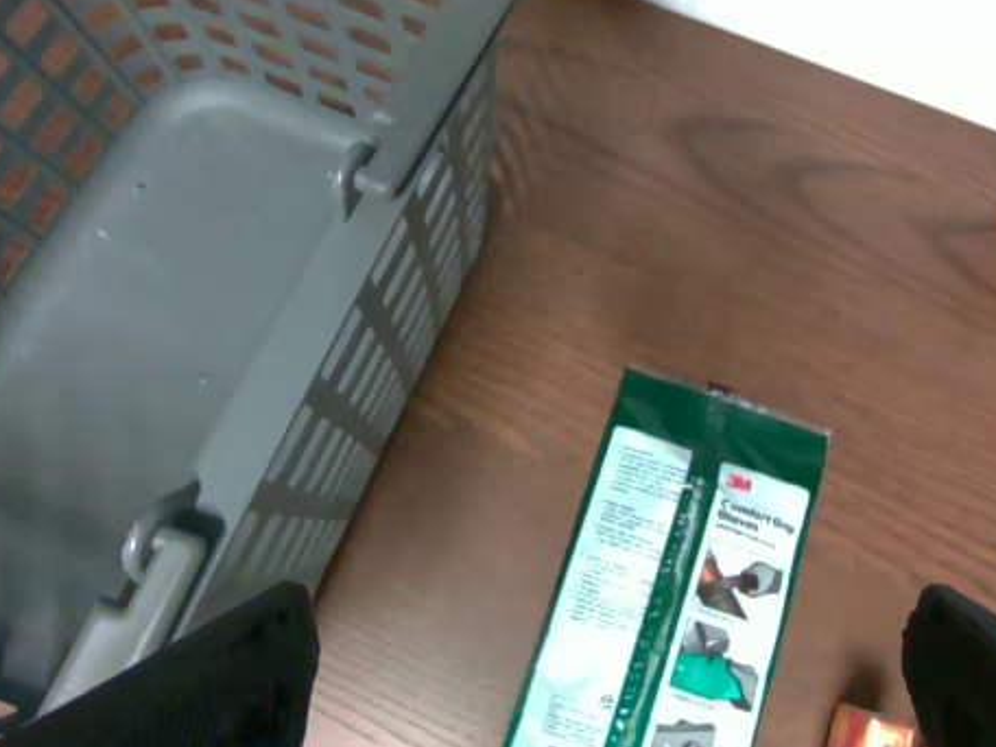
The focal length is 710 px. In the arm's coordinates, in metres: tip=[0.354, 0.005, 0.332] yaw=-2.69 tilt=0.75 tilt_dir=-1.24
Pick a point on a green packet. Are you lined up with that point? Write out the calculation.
Green packet: at (647, 686)
Spot straight below the gripper: (537, 588)
Gap right in the picture ≈ 0.063 m
Gap up in the picture ≈ -0.053 m
Picture right, in the arm's axes = (cos(yaw), sin(yaw)) = (cos(-2.69), sin(-2.69)) = (-0.900, -0.436)
Picture up, in the arm's axes = (-sin(yaw), cos(yaw)) = (0.436, -0.900)
Move = gap right × picture right + gap up × picture up = 0.063 × (-0.900, -0.436) + (-0.053) × (0.436, -0.900) = (-0.080, 0.020) m
Target = tip + move = (0.354, 0.005) + (-0.080, 0.020) = (0.274, 0.025) m
Length of the move = √((-0.080)² + 0.020²) = 0.082 m
Lined up (within 0.02 m)? 0.082 ≥ 0.02, so no
